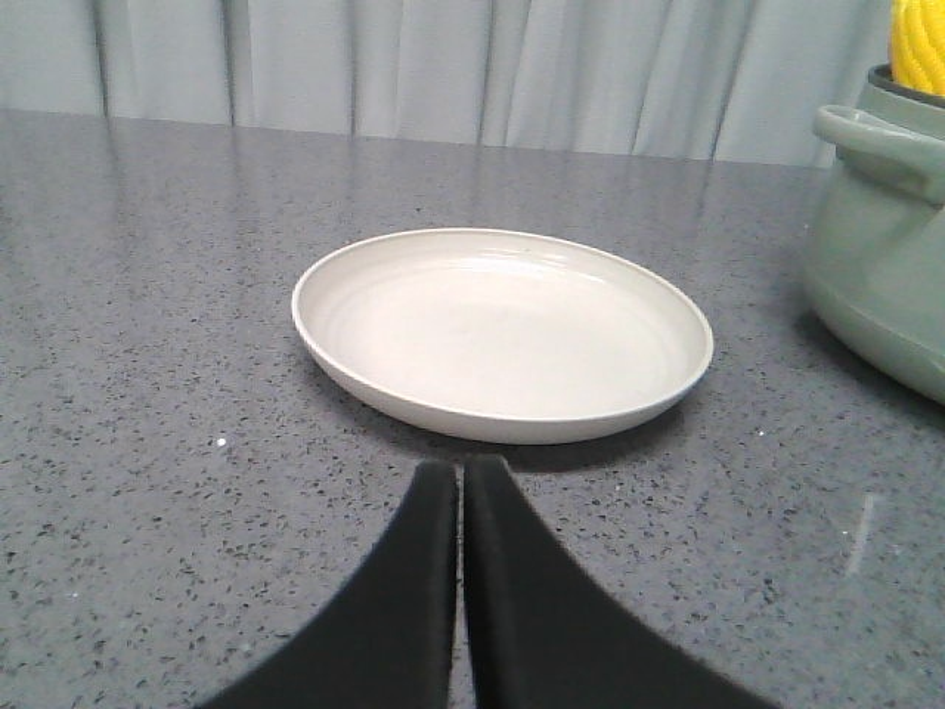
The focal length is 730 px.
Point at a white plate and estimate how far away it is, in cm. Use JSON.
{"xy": [502, 333], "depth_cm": 36.7}
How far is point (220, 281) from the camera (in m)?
0.414
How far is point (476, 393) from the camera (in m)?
0.318
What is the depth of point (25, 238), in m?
0.448
